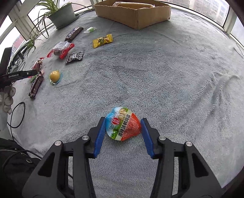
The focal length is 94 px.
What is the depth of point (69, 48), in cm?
19.3
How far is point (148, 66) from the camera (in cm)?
15.4
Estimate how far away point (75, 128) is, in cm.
13.2
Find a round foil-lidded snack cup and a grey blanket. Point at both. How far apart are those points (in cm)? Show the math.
Round foil-lidded snack cup: at (123, 123), depth: about 10.8 cm
Grey blanket: at (167, 76), depth: about 14.2 cm
Difference in the image plane: about 10.0 cm
Depth difference = 14.2 - 10.8 = 3.4 cm
Distance = sqrt(difference in the image plane^2 + depth difference^2) = sqrt(10.0^2 + 3.4^2) = 10.6 cm
